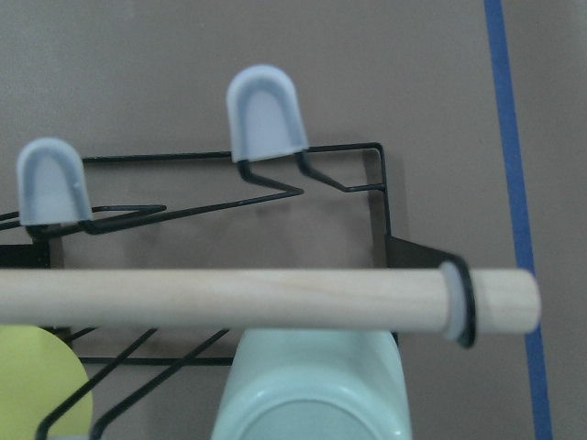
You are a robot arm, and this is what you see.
Input: Determine whether the surface at [465, 418] is positioned at a distance of less than 100mm from the camera.
Output: no
Input: Compute the depth difference, the surface at [577, 313] minus the surface at [526, 300]. Tell me briefly.
Output: Compared with the surface at [526, 300], the surface at [577, 313] is farther from the lens by 167mm.
Input: Is the surface at [255, 99] more than 70mm from where the picture was taken?
Output: yes
Input: Please determine whether the surface at [571, 412] is closer to the camera than the surface at [437, 269].
Output: no
Input: How much distance lies between the surface at [465, 418] and the surface at [577, 313], point to point? Tell me briefly.
Output: Taking depth into account, the surface at [465, 418] and the surface at [577, 313] are 93mm apart.
Input: What's the camera's distance to the surface at [543, 137]? Tell me briefly.
Output: Along the camera's viewing axis, the surface at [543, 137] is 258mm out.
Input: Let me check the distance from the surface at [571, 412] to the surface at [255, 99]. Tell me briefly.
Output: A straight line from the surface at [571, 412] to the surface at [255, 99] would be 271mm long.
